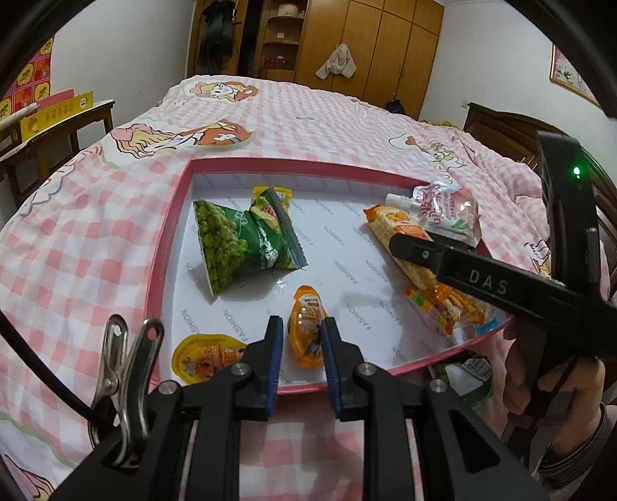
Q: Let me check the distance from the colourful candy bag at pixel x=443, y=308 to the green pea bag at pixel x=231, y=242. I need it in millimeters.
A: about 143 mm
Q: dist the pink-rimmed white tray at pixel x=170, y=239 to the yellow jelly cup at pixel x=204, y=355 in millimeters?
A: about 81 mm
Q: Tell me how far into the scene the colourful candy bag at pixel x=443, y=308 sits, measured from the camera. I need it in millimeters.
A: about 137 mm
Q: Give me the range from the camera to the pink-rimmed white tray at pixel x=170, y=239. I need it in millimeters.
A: about 137 mm
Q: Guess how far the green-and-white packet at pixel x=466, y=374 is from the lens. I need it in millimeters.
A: about 113 mm
